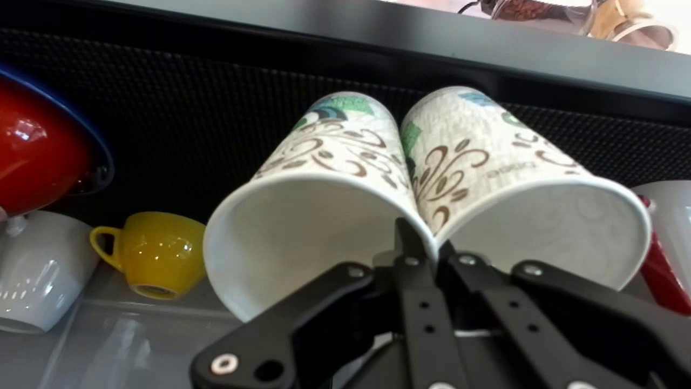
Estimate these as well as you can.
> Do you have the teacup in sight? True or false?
true
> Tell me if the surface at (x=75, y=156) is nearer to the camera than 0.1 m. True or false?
false
